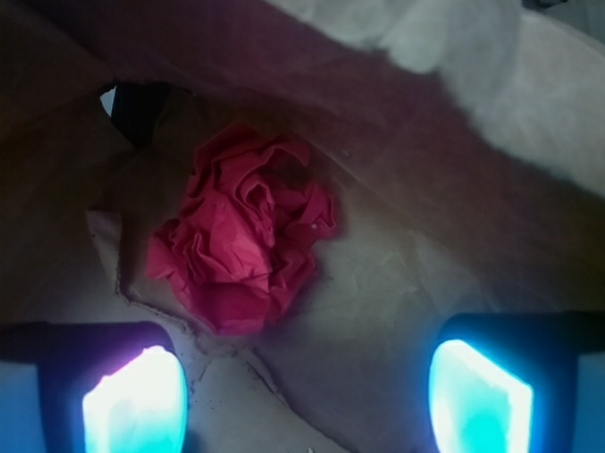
From where this photo was taken, how far away is the red paper at (243, 241)? Round it. Tell me briefly.
Looks like 9 cm.

Report the point-to-point distance between the red paper at (243, 241) and the point at (169, 267). Round it. Tell me briefly.
Estimated: 2 cm.

What's the camera's distance to the point at (262, 216)? Round it. Tell me briefly.
Roughly 9 cm from the viewpoint.

Less than 20 cm between the lens and the point at (183, 167)? Reply YES or NO.
YES

Is the point at (477, 277) more in the foreground than the point at (169, 267)? Reply YES or NO.
NO

Depth of the point at (162, 150) from the viewer? Round it. Tell me briefly.
14 cm.

Please report the distance between the lens and the point at (294, 325). Round it. Tell me briefly.
13 cm, roughly.

the depth at the point at (218, 415)? Round it. Tell me briefly.
12 cm.

